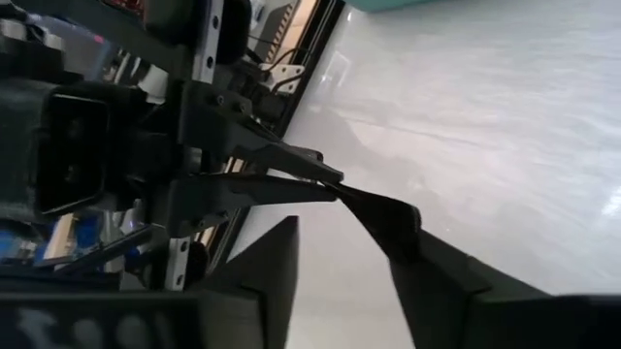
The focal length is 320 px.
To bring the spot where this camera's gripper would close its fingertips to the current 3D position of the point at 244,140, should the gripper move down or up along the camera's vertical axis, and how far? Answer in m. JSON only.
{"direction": "up", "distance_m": 0.035}

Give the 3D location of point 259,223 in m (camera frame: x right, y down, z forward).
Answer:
(-0.100, 0.087, 0.576)

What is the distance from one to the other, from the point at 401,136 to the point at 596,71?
0.562 ft

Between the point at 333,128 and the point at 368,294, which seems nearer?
the point at 368,294

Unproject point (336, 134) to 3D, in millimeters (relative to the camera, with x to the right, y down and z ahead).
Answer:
(31, -60, 453)

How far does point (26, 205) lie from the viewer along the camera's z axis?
0.116 meters

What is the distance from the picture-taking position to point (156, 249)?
0.585 feet

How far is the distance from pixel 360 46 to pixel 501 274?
46.6 centimetres

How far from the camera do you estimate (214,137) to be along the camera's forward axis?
0.144 m

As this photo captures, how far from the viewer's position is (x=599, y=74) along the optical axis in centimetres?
23.4

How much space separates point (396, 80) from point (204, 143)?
30.9 centimetres

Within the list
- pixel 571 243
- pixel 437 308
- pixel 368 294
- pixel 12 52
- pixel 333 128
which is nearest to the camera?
pixel 437 308

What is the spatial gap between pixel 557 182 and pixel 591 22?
0.135m

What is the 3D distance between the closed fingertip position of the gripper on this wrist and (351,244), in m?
0.263

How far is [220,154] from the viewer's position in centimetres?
14.7

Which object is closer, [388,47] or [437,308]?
[437,308]

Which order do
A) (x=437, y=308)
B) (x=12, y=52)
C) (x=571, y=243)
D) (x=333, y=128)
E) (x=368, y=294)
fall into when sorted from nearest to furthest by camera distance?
(x=437, y=308) < (x=12, y=52) < (x=571, y=243) < (x=368, y=294) < (x=333, y=128)

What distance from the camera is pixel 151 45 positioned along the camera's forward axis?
14.8cm

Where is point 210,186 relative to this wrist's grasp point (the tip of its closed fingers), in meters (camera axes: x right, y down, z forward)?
(-0.064, -0.013, 0.051)

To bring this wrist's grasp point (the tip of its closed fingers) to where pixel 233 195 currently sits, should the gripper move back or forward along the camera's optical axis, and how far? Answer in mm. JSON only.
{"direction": "forward", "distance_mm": 54}

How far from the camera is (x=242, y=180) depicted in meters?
0.162

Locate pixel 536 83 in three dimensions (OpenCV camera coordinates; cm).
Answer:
(18.9, -7.8, 26.5)

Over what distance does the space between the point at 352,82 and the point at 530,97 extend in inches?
9.60

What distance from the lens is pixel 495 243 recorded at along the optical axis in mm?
249

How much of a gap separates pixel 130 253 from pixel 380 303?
23.1 centimetres

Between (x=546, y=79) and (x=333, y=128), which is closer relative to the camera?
(x=546, y=79)

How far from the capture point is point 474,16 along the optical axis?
334 mm
